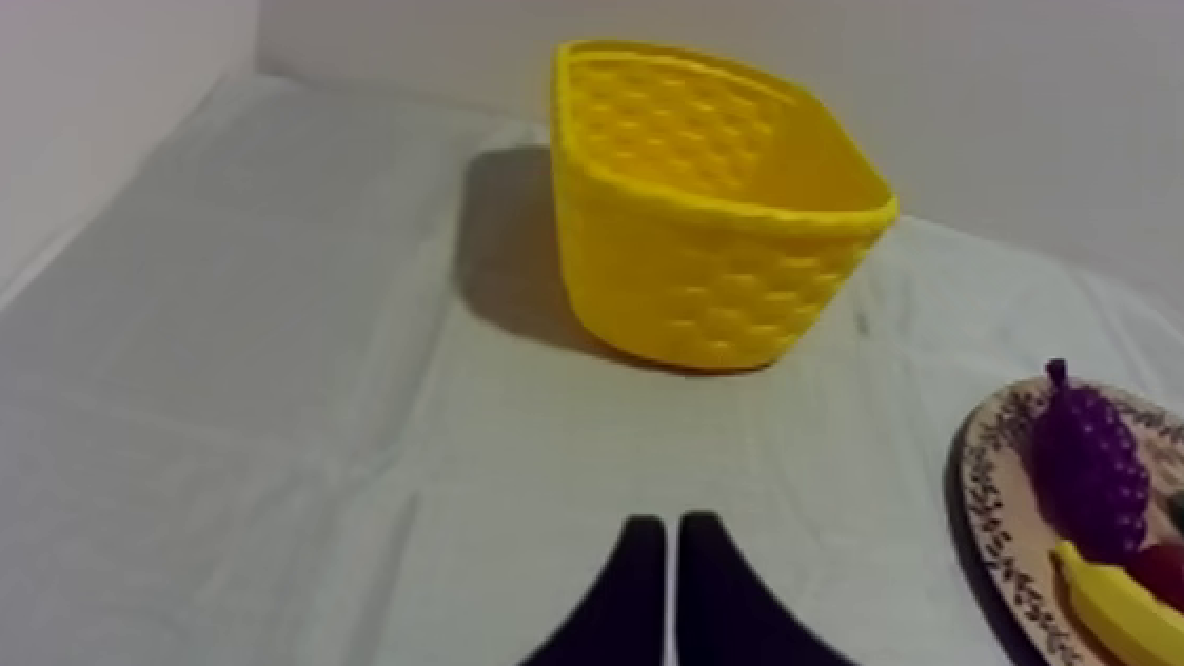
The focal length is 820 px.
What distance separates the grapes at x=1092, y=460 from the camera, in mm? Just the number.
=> 415
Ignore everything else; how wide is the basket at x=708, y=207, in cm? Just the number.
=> 18.0
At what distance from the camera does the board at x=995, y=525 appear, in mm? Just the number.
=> 406
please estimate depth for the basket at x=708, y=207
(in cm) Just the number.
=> 37.5
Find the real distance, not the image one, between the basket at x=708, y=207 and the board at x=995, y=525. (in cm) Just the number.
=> 22.6
